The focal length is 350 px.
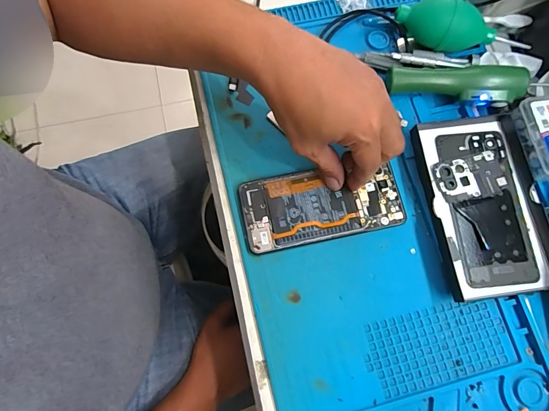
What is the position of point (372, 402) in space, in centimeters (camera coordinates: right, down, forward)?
(8.7, 17.5, 31.6)

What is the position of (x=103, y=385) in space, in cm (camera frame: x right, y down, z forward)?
(-14.8, 15.6, 30.7)

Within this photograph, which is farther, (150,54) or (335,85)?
(150,54)

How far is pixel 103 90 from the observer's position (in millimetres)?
1200

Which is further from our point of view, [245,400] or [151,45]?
[245,400]

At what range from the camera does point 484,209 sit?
1.152 ft

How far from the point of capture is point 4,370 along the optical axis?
0.228 m

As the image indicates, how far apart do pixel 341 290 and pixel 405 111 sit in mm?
208

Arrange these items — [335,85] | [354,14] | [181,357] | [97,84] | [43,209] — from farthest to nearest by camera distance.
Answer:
[97,84] > [181,357] > [354,14] > [43,209] > [335,85]

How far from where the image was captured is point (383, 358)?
327 millimetres

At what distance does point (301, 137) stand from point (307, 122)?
17mm

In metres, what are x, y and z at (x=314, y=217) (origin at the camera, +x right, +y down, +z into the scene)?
(0.039, 0.012, 0.351)

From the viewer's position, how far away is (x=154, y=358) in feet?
1.541

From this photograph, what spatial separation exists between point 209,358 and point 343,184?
28.6cm

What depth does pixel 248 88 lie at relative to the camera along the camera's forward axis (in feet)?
1.283

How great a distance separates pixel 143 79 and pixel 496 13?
1.066m

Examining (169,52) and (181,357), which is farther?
(181,357)

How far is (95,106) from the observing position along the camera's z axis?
1.205 m

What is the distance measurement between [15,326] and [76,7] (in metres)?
0.254

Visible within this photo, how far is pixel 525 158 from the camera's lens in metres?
0.365

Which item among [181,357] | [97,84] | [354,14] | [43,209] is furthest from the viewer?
[97,84]

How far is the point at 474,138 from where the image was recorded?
0.371m

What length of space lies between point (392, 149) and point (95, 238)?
0.952ft
